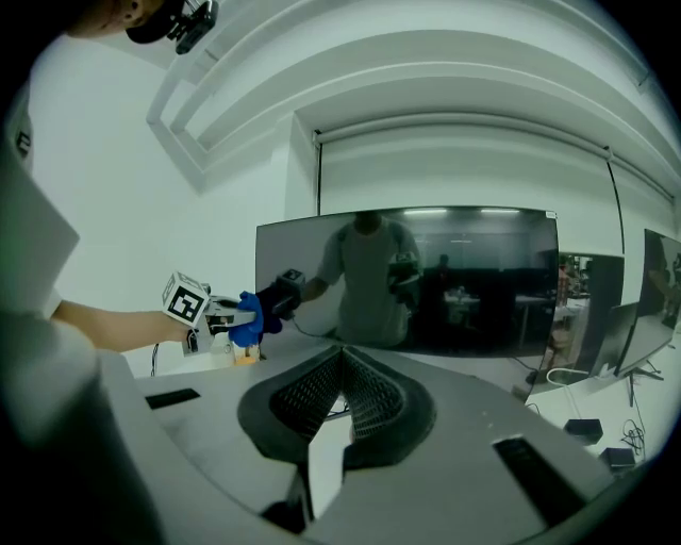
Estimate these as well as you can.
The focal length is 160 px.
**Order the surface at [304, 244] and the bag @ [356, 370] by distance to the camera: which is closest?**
No bag in view

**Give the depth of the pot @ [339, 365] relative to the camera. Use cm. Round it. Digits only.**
No pot in this image

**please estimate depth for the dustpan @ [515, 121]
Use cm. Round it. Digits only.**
Dustpan not visible

**Where in the image do you see a monitor, and how far from the camera (in cm)?**
[448, 282], 22 cm

